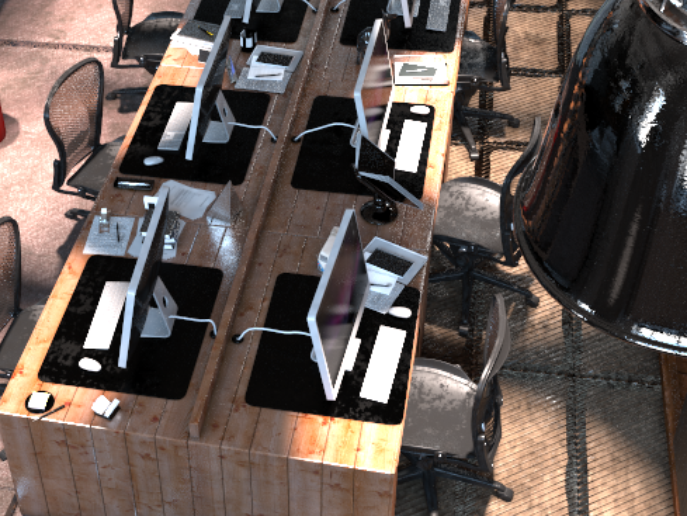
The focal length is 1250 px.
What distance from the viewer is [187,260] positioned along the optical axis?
6.08 metres

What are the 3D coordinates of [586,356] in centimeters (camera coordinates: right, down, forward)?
(126, 51, 669)

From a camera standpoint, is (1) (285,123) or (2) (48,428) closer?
(2) (48,428)

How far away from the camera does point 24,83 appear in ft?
27.8

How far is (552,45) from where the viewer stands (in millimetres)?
8875

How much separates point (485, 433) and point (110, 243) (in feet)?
6.70

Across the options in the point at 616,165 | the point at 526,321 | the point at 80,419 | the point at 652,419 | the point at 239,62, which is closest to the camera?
the point at 616,165

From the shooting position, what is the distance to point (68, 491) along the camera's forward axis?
5644 mm

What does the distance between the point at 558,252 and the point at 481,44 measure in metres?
6.69

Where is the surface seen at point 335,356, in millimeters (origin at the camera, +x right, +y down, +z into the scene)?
(-39, 414, 5308)

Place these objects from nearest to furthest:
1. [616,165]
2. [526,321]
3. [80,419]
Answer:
[616,165]
[80,419]
[526,321]

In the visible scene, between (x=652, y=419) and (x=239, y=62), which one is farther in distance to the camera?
(x=239, y=62)

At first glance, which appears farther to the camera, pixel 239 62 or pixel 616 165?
pixel 239 62

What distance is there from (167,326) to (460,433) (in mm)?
1395

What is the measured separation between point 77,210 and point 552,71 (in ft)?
11.2

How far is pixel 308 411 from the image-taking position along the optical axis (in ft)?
17.7

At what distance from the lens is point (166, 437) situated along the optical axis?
5268 mm

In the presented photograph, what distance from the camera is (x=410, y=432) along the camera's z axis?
18.6 feet

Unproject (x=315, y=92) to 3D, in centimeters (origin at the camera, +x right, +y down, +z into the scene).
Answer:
(-16, -95, 715)

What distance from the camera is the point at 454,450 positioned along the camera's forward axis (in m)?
5.59

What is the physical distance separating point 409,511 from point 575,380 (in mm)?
1220

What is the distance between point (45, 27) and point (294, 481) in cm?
496

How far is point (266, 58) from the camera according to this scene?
290 inches
